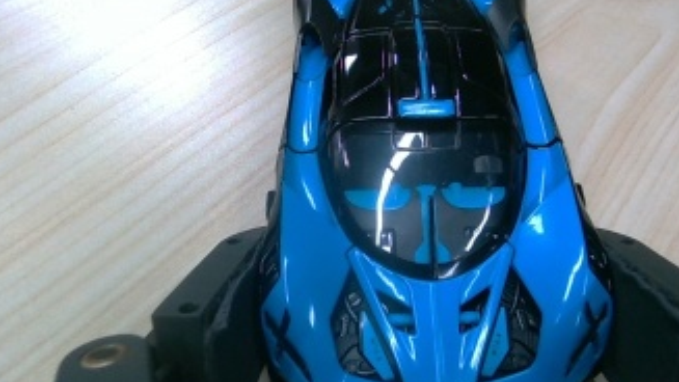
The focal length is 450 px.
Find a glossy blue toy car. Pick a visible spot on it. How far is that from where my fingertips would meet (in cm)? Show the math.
Where the fingertips would meet: pixel (421, 254), depth ≈ 11.2 cm
Glossy blue toy car: pixel (437, 302), depth ≈ 7.3 cm
Forward = object depth − fingertip depth = 7.3 − 11.2 = -3.9 cm
Right of the fingertips ≈ -0.1 cm
Down from the fingertips ≈ 0.5 cm
Total distance = √(forward² + right² + down²) = √((-3.9)² + (-0.1)² + 0.5²) = 3.9 cm
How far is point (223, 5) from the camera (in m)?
0.17
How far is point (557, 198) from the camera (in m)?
0.08
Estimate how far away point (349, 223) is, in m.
0.08
